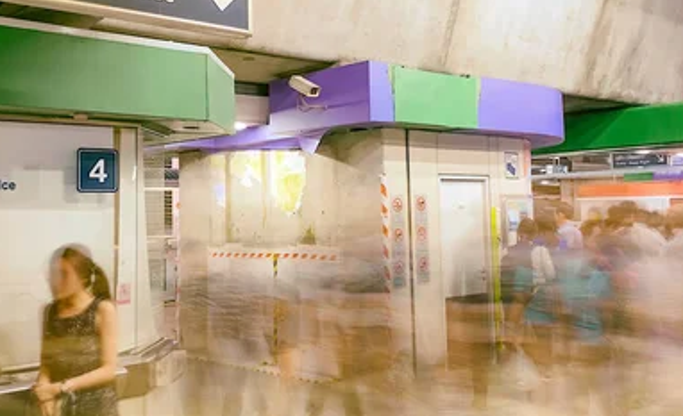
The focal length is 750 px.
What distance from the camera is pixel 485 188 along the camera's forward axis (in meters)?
9.26

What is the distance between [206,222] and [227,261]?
3.70 feet

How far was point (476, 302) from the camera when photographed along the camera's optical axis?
355 inches

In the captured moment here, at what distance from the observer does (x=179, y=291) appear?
947 centimetres

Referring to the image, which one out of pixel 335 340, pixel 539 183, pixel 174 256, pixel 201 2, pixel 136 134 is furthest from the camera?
pixel 539 183

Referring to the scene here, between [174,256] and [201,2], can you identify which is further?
[174,256]

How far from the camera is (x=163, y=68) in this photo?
16.6 feet

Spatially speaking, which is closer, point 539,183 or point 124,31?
point 124,31

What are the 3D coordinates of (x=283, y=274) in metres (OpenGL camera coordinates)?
(-0.67, -0.77, -8.70)

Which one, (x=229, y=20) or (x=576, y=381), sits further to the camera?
(x=576, y=381)

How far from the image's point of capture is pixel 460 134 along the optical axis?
8.84 meters

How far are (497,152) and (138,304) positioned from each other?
5.44 metres

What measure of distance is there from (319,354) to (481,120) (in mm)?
3152

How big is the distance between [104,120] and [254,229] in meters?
4.75

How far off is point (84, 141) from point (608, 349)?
14.3ft

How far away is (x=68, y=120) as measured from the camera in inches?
199

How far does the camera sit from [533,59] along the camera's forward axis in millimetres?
9075

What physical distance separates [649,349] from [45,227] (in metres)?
4.53

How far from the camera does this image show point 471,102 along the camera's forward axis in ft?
27.0

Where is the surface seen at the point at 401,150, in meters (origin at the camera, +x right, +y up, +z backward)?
(0.66, 0.63, -8.16)

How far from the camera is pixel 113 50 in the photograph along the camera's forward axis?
481cm

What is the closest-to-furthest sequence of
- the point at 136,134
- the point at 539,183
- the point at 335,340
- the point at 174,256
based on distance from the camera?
the point at 136,134
the point at 335,340
the point at 174,256
the point at 539,183

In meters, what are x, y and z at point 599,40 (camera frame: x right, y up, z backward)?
(3.40, 2.21, -9.76)
